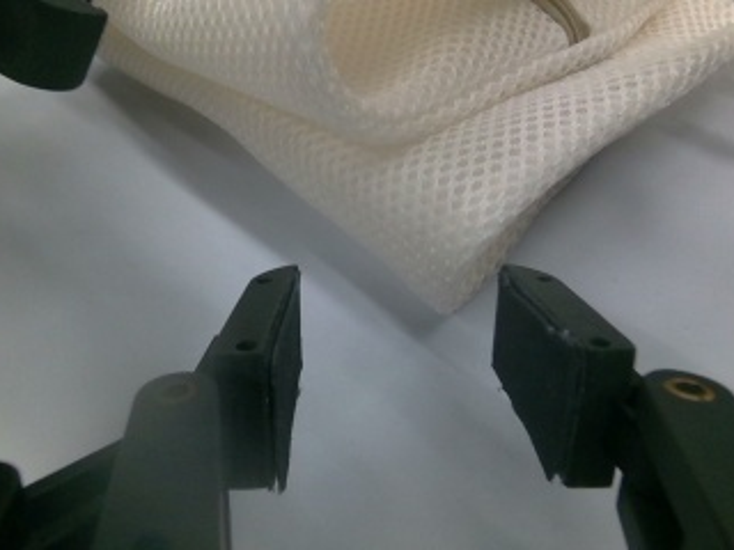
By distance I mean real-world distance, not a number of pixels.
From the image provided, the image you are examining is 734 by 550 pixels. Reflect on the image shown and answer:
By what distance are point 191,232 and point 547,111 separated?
0.117 metres

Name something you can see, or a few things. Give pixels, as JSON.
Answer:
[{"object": "mesh cloth", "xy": [466, 207]}]

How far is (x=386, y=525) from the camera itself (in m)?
0.117

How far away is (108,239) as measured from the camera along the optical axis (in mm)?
169

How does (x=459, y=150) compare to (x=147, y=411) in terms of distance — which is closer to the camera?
(x=147, y=411)

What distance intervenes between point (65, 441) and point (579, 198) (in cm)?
16.9

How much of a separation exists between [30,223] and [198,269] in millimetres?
71

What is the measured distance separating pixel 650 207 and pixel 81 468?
166mm

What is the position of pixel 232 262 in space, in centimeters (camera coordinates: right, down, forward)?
(-4.3, -0.4, 16.0)

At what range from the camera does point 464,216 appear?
120 mm

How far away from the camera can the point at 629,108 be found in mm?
136

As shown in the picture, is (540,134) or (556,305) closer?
(556,305)

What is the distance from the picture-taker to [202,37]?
12.9cm

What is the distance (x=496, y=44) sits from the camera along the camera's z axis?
0.146 meters

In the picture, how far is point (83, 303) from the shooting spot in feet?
0.510

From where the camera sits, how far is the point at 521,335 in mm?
82

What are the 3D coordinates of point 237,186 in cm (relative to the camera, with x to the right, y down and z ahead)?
(-4.6, -3.2, 17.7)

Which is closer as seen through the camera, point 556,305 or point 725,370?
point 556,305
